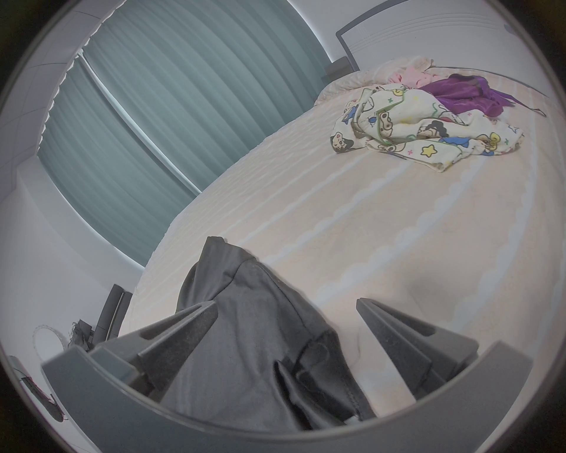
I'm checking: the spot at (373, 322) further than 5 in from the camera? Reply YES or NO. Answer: NO
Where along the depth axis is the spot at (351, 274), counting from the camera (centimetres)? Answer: 12.7 cm
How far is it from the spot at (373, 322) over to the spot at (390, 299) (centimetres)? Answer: 4.3 cm
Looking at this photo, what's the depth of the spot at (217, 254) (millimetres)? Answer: 259 mm
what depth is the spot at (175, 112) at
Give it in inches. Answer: 37.3 in
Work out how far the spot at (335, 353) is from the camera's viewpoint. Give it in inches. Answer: 3.5 in
